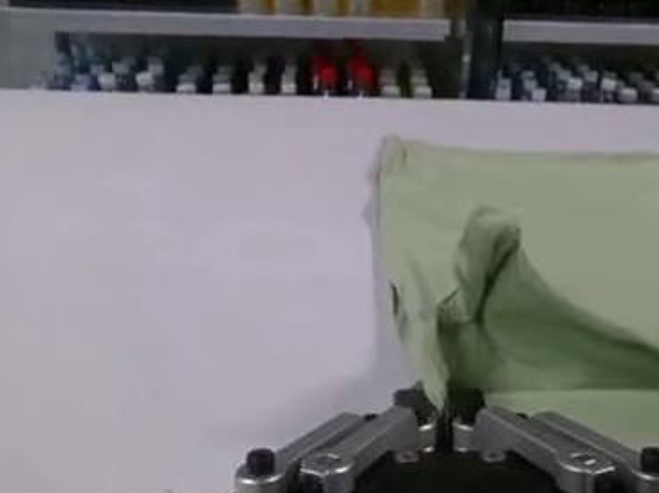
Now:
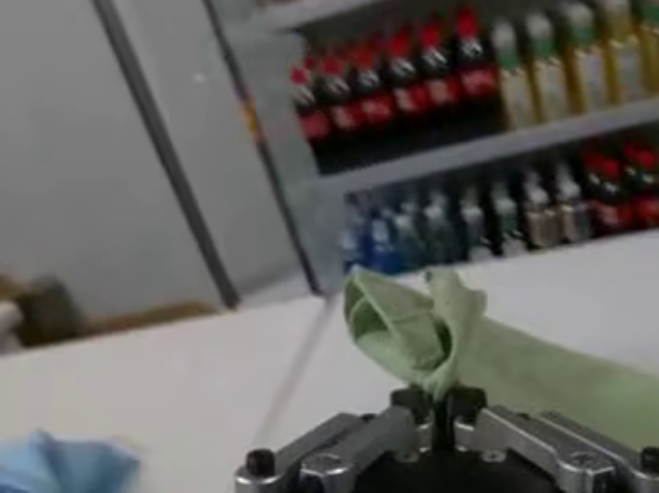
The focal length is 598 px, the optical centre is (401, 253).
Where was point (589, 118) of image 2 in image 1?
[316, 20]
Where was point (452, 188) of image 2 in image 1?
[172, 61]
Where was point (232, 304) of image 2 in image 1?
out of view
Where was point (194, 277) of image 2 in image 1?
out of view
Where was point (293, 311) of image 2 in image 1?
out of view
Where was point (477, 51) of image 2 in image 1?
out of view
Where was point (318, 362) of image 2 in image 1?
out of view
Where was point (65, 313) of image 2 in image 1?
out of view
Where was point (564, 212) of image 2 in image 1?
hidden
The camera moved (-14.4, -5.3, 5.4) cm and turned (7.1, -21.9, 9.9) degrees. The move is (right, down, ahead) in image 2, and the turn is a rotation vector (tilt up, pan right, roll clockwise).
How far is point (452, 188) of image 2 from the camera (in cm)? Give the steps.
Match in image 1: (172, 61)
Lens distortion: small
With the camera's turn undone = (172, 61) rotated by (-7.1, 21.9, -9.9) degrees = (393, 170)
Disparity in x = 393 − 452 = -59 px
Pixels from centre = 393 − 401 = -8 px
Depth = (focal length × move right − pixels from centre × move ahead) ÷ disparity = (598 × (-14.4) − (-8) × 5.4) ÷ (-59) = (-8611.2 − (-43.2)) ÷ (-59) = -8568 ÷ (-59) = 145.2 cm
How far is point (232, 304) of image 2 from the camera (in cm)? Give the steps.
Match in image 1: out of view, so can't triangulate
Depth ≈ 221.0 cm
